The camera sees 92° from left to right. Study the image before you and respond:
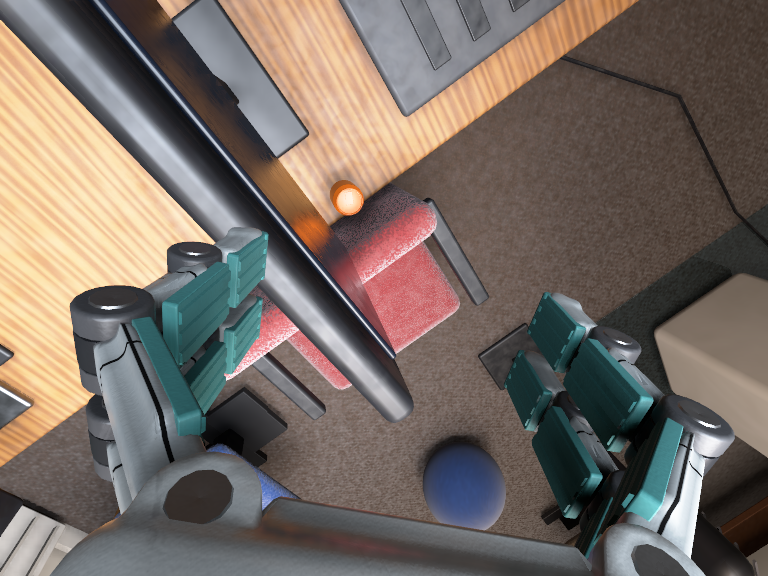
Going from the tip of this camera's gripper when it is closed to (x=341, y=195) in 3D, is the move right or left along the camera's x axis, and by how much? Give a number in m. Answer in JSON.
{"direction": "left", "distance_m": 0.084}

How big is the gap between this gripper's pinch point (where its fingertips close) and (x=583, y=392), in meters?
0.069

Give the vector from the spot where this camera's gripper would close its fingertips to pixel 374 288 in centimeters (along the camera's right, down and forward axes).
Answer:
(-3.4, -1.2, 100.2)

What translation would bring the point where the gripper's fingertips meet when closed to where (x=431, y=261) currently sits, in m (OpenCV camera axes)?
(0.145, -0.097, 1.022)

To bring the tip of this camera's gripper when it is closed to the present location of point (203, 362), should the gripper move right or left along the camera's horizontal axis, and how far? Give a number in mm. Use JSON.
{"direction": "left", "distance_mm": 58}

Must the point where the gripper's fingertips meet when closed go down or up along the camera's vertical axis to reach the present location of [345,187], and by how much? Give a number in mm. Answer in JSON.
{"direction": "up", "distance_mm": 201}

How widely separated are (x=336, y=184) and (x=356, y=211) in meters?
0.075

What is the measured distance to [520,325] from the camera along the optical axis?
200.9cm

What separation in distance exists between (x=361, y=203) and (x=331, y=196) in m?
0.066

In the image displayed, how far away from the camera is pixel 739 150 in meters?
1.902

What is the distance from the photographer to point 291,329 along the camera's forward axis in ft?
2.193

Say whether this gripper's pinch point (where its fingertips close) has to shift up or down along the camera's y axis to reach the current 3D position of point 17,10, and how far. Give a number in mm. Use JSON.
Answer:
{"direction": "up", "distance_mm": 136}

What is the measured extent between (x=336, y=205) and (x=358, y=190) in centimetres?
5.0

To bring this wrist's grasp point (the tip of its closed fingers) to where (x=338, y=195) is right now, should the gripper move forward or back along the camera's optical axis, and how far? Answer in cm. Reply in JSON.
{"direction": "forward", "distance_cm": 54.1}

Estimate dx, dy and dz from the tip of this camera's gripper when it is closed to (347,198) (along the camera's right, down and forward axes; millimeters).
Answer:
(-73, -181, 549)

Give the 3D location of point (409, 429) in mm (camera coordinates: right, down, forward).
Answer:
(147, 814, 2135)

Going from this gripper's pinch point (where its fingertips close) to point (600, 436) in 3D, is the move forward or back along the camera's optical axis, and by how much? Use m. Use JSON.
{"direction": "back", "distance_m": 0.046}

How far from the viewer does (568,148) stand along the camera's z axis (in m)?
1.679

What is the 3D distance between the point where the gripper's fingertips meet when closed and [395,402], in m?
0.174

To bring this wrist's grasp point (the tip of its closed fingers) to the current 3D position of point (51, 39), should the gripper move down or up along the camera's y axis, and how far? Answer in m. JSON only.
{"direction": "up", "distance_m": 0.127}
